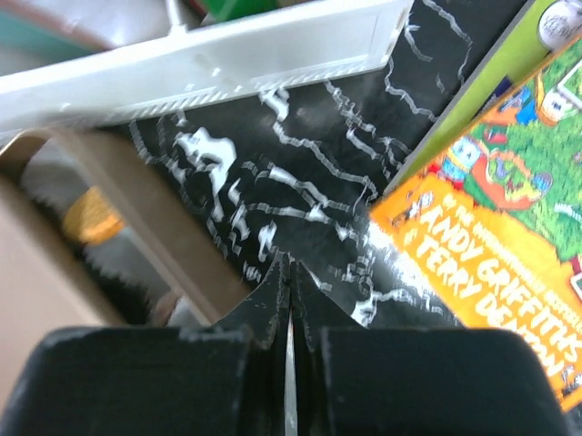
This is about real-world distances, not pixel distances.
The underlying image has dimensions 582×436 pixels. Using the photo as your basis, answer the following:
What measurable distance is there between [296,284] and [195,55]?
0.312 ft

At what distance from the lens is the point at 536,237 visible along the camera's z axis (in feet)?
0.516

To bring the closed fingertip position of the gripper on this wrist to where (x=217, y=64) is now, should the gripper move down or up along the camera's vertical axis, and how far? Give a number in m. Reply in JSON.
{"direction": "up", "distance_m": 0.086}

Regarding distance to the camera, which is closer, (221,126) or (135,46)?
(135,46)

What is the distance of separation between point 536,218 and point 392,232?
0.207 feet

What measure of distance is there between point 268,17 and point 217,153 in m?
0.111

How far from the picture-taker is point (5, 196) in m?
0.167

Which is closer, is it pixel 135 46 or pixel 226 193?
pixel 135 46

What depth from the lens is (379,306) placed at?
22.1 cm

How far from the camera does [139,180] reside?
19.5 centimetres

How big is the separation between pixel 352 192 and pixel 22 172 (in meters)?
0.189

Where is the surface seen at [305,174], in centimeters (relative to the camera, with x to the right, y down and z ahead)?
(0.6, -2.8, 21.5)

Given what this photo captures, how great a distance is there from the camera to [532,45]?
16.7cm

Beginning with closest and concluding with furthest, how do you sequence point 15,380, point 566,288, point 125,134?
point 566,288 → point 15,380 → point 125,134

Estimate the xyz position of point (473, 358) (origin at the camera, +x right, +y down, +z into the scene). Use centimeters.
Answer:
(1.6, 1.2, 3.2)

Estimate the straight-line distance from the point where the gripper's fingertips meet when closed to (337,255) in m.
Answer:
0.076

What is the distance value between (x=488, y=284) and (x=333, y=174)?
0.101 metres

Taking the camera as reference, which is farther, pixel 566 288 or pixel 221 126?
pixel 221 126

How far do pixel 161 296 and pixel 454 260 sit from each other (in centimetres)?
16.3

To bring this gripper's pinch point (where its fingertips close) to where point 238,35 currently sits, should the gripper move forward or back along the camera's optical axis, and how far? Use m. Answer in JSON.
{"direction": "back", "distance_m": 0.025}

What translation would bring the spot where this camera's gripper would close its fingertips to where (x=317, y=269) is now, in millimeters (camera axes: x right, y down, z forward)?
(16, 10, 73)

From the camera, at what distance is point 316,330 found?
7.7 cm

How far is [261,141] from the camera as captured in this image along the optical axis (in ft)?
0.705

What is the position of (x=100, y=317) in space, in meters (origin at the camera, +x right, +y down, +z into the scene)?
(-0.092, 0.045, 0.167)

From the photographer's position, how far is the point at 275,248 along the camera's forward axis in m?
0.224

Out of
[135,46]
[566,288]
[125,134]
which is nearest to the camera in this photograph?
[135,46]

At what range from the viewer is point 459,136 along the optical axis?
0.158m
